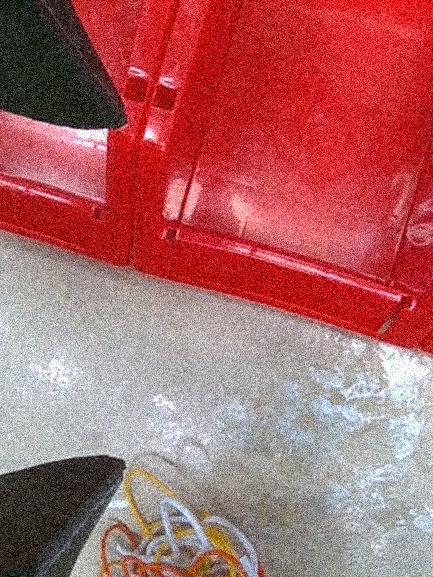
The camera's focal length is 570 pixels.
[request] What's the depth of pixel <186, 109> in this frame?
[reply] about 0.200 m
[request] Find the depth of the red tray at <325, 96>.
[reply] about 0.260 m
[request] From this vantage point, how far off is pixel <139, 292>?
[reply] about 0.262 m
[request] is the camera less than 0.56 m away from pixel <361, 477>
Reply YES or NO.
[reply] YES
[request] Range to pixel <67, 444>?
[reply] about 0.262 m
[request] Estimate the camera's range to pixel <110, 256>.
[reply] about 0.228 m
